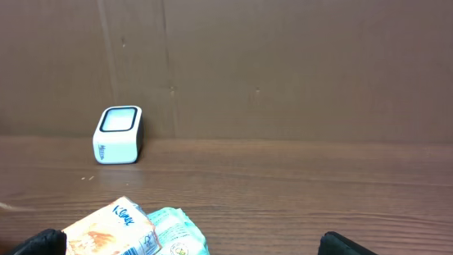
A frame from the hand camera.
Which direction, right or left, would a camera pan that heads toward the orange Kleenex tissue pack? Left
The orange Kleenex tissue pack would end up on which side, left or right, if the picture were turned through 360°? Left
